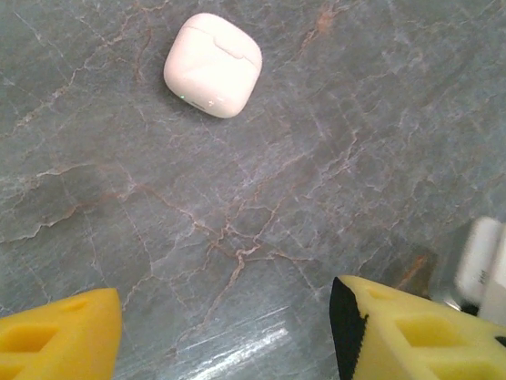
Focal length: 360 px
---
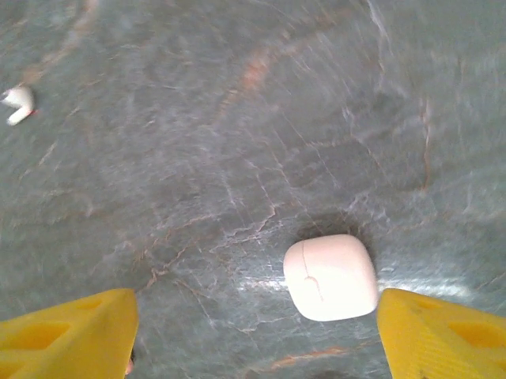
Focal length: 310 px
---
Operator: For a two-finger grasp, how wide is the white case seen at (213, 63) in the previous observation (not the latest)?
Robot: 44 millimetres
